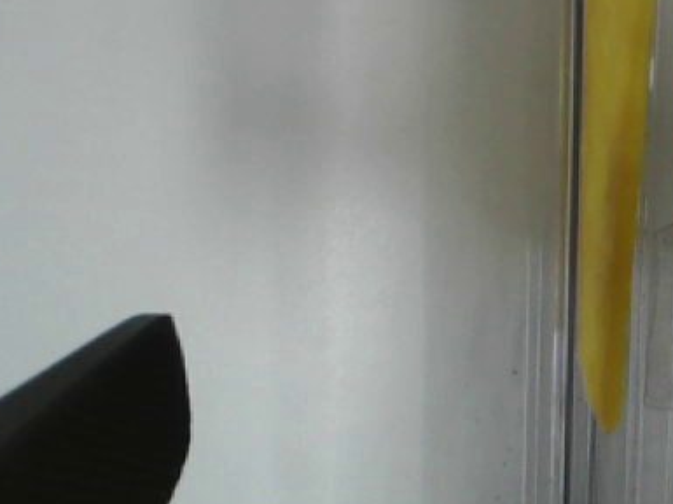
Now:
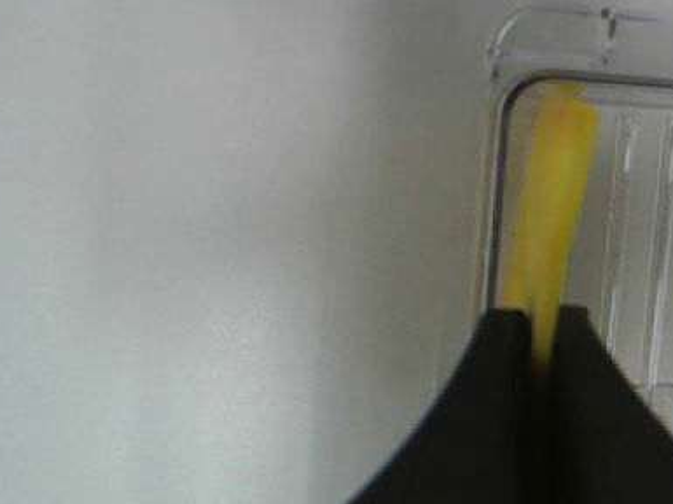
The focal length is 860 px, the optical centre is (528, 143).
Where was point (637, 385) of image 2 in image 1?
out of view
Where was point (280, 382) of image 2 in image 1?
[393, 224]
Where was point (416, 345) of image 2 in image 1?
[511, 187]
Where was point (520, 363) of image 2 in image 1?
on the gripper
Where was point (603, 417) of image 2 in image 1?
on the gripper
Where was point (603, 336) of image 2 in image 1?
out of view
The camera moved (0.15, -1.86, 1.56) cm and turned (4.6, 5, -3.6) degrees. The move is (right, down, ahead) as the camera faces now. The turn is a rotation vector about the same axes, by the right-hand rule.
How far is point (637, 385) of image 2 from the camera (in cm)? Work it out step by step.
Match in image 1: out of view, so can't triangulate
Depth ≈ 20.8 cm
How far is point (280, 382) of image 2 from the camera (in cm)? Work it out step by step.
Match in image 1: (393, 224)
Lens distortion: small
Without the rotation = (393, 224) rotated by (-4.6, -5, 3.6) degrees = (306, 285)
Shift in y = 285 − 382 = -97 px
Pixels from centre = 285 − 143 = 142 px
Depth = (focal length × move down − pixels from centre × move ahead) / shift = (860 × (-1.86) − 142 × 1.56) / (-97) = (-1599.6 − 221.52) / (-97) = -1821.12 / (-97) = 18.8 cm
